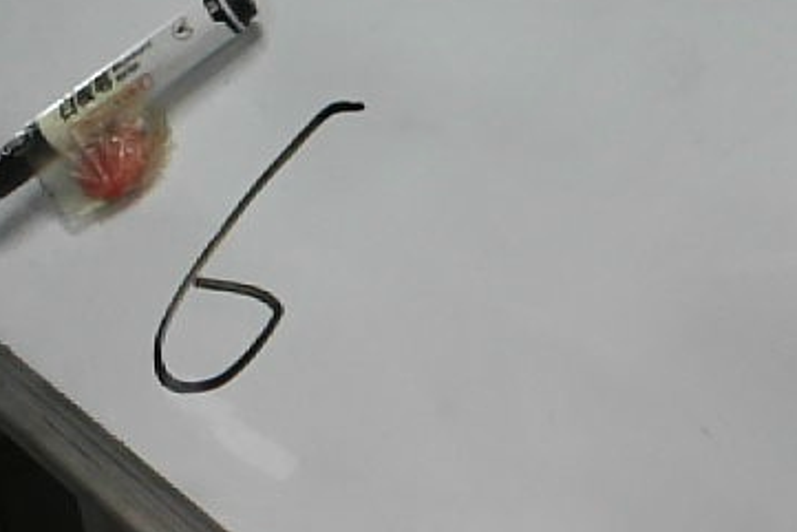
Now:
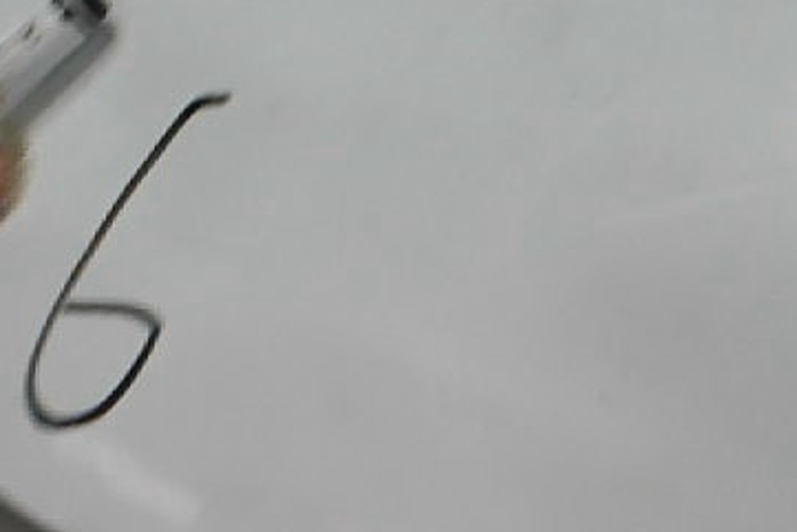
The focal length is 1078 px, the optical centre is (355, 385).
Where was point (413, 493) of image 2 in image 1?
[499, 490]
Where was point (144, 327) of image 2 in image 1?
[266, 310]
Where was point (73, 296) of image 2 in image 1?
[203, 273]
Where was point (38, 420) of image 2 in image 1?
[162, 381]
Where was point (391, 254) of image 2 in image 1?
[499, 266]
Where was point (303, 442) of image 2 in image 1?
[401, 432]
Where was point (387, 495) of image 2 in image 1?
[474, 489]
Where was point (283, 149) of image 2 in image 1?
[407, 155]
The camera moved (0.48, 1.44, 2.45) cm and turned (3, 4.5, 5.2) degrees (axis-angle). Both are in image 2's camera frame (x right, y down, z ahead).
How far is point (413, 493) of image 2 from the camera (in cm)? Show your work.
Match in image 1: (499, 490)
Lens distortion: small
With the camera's turn undone = (499, 490) rotated by (-3, -4.5, -5.2) degrees = (426, 537)
Disparity in y = 537 - 493 = 44 px
Pixels from centre = 537 - 385 = 152 px
Depth = (focal length * move down - pixels from centre * move ahead) / disparity = (1078 * 1.44 - 152 * 2.45) / 44 = (1552.32 - 372.4) / 44 = 1179.92 / 44 = 26.8 cm
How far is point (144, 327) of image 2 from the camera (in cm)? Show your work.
Match in image 1: (266, 310)
Lens distortion: small
With the camera's turn undone = (266, 310) rotated by (-3, -4.5, -5.2) degrees = (176, 378)
Disparity in y = 378 - 327 = 51 px
Pixels from centre = 378 - 385 = -7 px
Depth = (focal length * move down - pixels from centre * move ahead) / disparity = (1078 * 1.44 - (-7) * 2.45) / 51 = (1552.32 - (-17.15)) / 51 = 1569.47 / 51 = 30.8 cm
